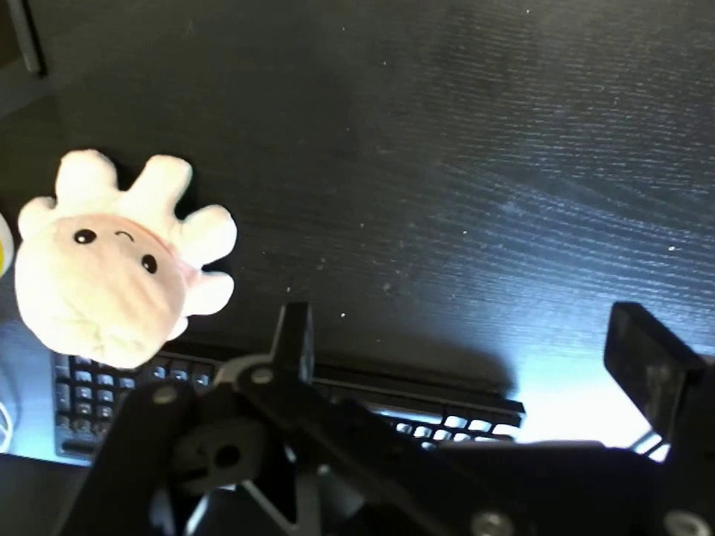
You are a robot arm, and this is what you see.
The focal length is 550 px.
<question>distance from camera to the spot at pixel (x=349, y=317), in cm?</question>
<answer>48.6 cm</answer>
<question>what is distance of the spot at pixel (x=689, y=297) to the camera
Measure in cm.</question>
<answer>46.5 cm</answer>
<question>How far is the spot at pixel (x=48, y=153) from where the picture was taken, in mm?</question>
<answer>408 mm</answer>
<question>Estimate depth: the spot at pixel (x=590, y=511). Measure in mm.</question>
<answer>82 mm</answer>
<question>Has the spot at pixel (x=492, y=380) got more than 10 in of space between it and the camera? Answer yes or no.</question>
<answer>Yes</answer>
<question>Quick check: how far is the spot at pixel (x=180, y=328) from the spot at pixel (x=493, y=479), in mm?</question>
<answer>429 mm</answer>
